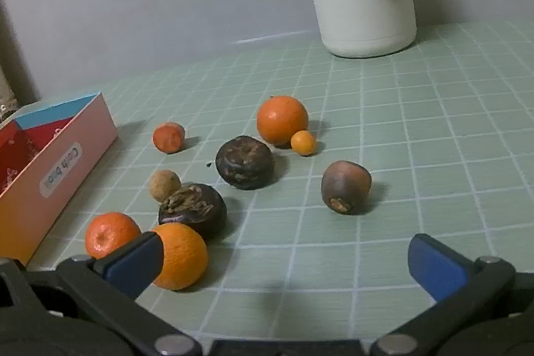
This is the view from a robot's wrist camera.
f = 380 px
Q1. Please work out how wide the brown fruit at <345, 181> is. Roughly is fine. Answer in a sentence.
A1. Width-wise, the brown fruit at <345, 181> comes in at 1in.

Q2. Compared to 0.7in, is the brownish fruit at <244, 162> wider? (yes/no)
A2. yes

Q3. Quick one: the brown fruit at <345, 181> or the brownish fruit at <244, 162>, which is farther out from the camera? Answer in a sentence.
A3. As for the brownish fruit at <244, 162> and the brown fruit at <345, 181>, the farther away is the brownish fruit.

Q4. I want the one farther from the camera, the white thermos jug at <373, 0> or the orange at <280, 117>. Answer in a sentence.
A4. In this photo, of the white thermos jug at <373, 0> and the orange at <280, 117>, the more distant one is the white thermos jug.

